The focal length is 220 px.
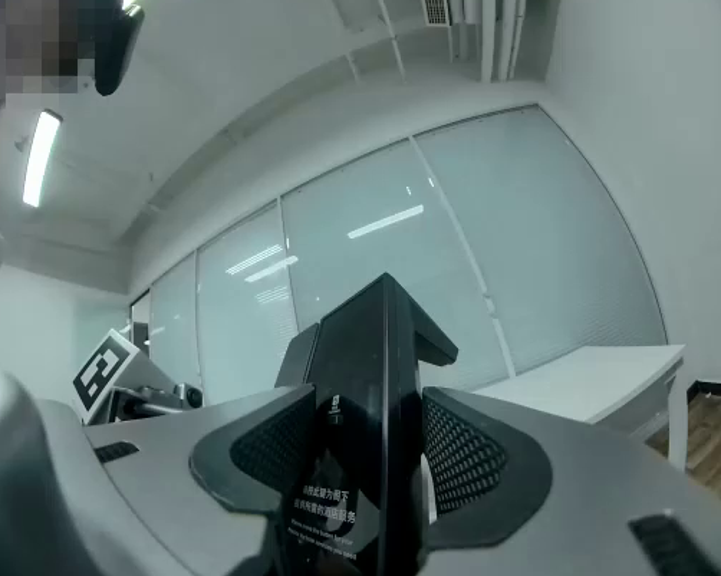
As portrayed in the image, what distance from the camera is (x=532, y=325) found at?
2.892ft

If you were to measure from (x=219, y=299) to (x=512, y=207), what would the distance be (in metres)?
2.12

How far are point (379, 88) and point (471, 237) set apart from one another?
156.8 cm

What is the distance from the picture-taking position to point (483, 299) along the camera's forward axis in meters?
0.98

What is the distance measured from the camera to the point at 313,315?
1258 millimetres

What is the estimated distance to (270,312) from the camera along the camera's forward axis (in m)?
1.36

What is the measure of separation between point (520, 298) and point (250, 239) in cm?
182.5

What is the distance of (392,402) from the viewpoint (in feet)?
0.32

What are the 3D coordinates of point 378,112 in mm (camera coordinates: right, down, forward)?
(132, -1365, 1398)

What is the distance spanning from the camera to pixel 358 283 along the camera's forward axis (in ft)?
3.96

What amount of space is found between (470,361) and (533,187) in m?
1.04

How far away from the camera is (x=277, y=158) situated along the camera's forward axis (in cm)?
165.0

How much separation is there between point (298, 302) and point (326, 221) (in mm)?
545

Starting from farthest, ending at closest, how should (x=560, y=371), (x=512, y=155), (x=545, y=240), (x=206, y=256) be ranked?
(x=206, y=256), (x=512, y=155), (x=545, y=240), (x=560, y=371)

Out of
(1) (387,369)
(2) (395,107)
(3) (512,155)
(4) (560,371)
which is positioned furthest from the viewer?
(2) (395,107)

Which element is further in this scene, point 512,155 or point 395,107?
point 395,107

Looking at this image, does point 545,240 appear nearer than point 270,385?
Yes

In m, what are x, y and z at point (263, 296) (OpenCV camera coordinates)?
(-0.658, 0.061, 1.409)

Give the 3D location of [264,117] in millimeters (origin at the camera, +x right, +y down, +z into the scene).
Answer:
(-1033, -1805, 1830)

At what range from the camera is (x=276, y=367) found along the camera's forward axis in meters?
1.27

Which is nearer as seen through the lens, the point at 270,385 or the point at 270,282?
the point at 270,385

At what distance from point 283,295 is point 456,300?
1022 millimetres

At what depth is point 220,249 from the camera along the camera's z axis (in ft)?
5.55
